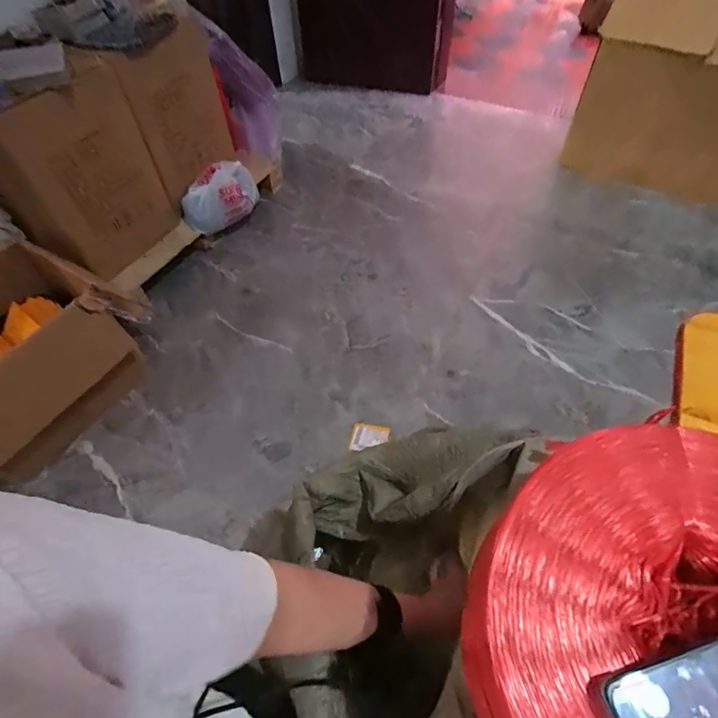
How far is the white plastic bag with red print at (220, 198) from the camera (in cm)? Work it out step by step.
Opposite edges: (184, 220), (252, 175)
Real size ≈ 31.6 cm
Apparent size = √((252 - 184)² + (220 - 175)²) = 82 px
Focal length ≈ 430 px
Distance = focal length × real size / apparent size = 430 × 31.6 / 82 = 165.7 cm
